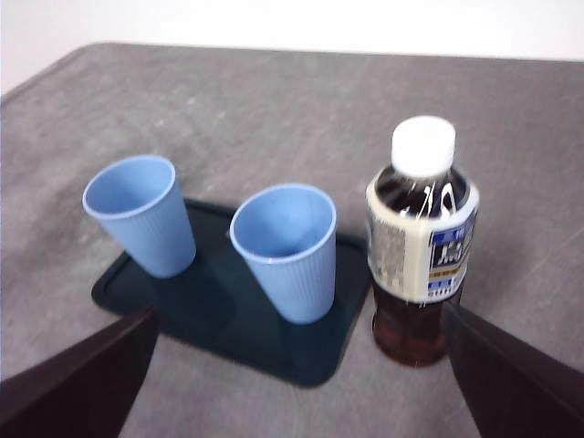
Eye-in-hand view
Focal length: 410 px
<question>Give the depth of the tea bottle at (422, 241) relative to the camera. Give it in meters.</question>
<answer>0.22 meters</answer>
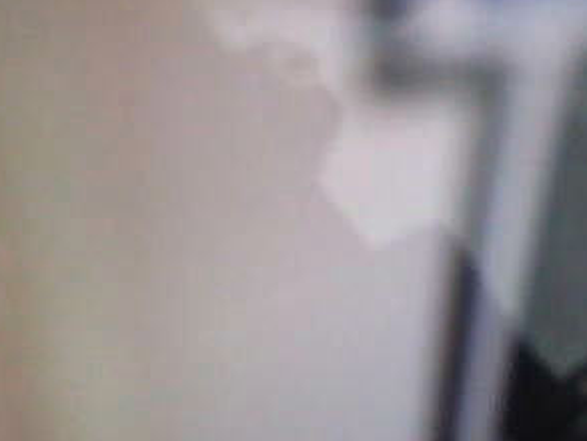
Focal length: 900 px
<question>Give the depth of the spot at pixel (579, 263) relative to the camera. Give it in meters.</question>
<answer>0.06 meters</answer>
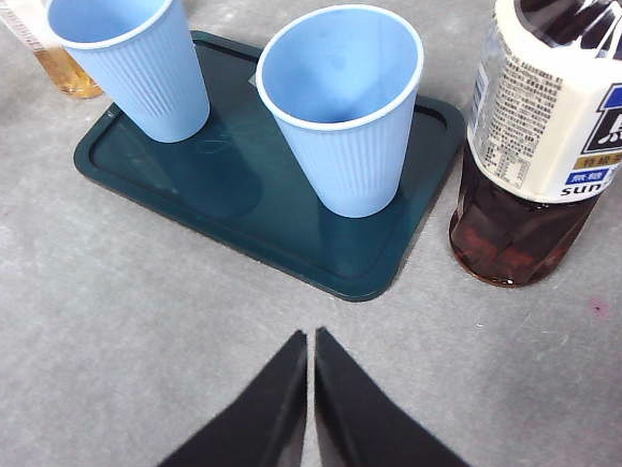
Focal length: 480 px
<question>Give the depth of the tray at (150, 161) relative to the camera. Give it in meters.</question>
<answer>0.36 meters</answer>
